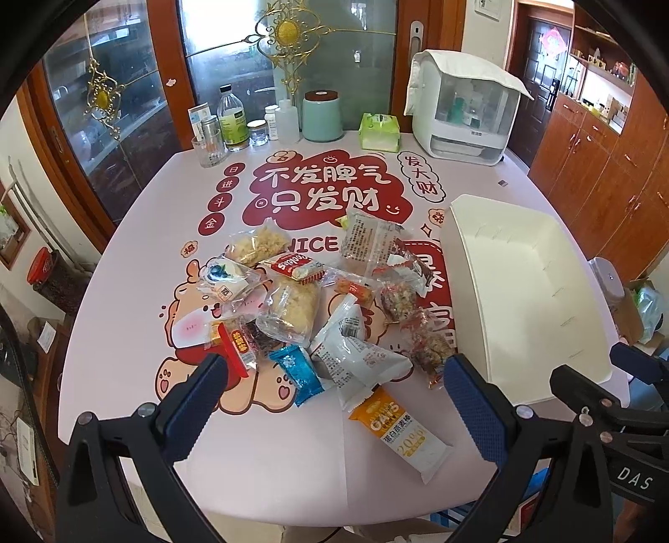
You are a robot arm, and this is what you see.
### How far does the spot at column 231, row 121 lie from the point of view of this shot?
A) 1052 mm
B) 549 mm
B

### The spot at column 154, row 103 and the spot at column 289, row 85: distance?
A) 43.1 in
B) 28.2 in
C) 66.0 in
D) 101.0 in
C

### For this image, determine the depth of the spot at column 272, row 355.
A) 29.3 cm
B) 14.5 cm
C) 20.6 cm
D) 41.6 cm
A

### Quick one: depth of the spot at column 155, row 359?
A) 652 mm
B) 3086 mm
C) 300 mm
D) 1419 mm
C

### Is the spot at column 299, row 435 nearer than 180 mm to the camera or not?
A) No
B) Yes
A

